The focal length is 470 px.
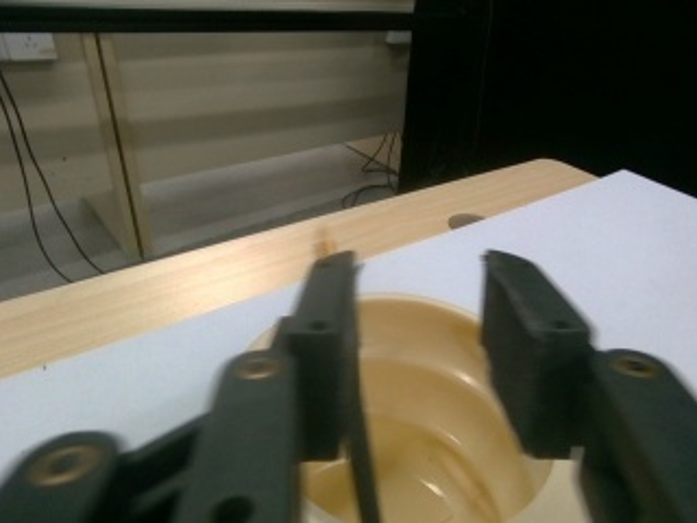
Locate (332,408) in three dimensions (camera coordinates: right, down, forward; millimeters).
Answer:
(-3, 24, 78)

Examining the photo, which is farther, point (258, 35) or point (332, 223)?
point (258, 35)

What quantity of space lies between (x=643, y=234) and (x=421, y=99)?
3.249 feet

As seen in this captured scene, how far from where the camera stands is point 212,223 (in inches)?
64.89

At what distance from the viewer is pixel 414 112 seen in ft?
4.354

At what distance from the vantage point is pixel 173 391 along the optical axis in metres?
0.239

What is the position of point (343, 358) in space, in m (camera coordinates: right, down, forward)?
(-0.001, 0.016, 0.077)

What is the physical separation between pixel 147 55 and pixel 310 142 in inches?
23.33

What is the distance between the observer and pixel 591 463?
2.74 inches

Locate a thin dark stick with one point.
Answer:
(362, 467)

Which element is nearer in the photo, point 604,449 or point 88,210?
point 604,449

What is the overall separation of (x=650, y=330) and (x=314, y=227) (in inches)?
10.75

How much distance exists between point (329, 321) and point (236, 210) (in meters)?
1.688

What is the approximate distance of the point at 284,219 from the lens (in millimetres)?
1722

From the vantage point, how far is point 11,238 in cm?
126.3

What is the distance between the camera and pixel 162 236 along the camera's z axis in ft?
5.041

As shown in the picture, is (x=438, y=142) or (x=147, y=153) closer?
(x=147, y=153)

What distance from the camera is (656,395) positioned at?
2.38 inches
